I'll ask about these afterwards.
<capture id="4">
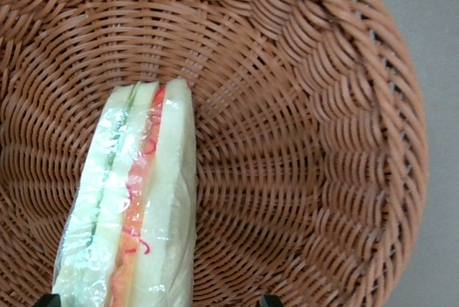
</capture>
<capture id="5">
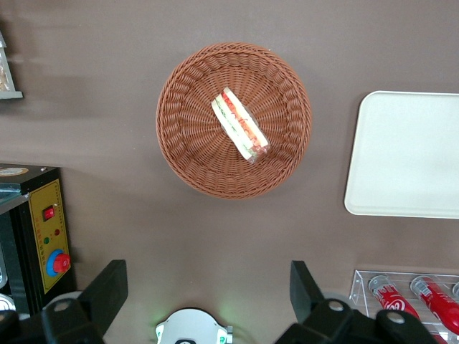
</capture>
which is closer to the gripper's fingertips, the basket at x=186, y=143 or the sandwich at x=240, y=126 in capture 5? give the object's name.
the sandwich
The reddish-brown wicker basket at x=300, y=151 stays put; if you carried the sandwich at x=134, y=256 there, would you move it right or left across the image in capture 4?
right
